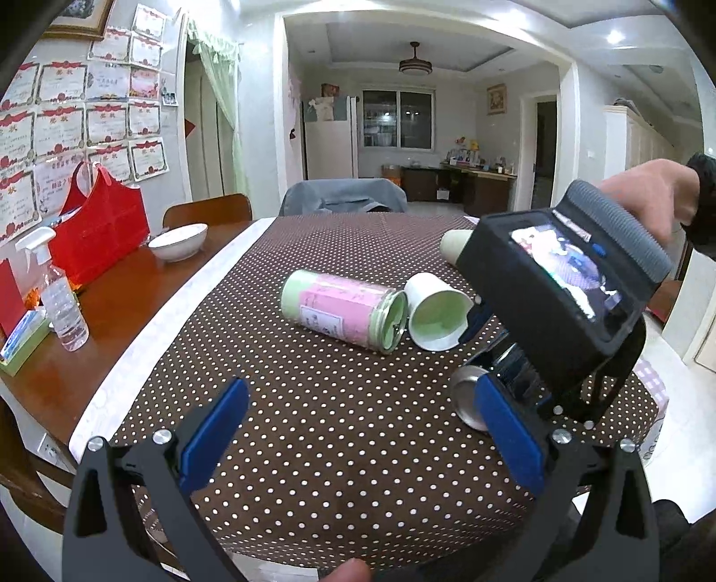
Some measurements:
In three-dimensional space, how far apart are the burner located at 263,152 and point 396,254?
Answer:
This photo doesn't show any burner.
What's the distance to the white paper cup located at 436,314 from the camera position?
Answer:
The depth is 0.291 meters.
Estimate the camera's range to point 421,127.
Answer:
That's 4.336 meters.
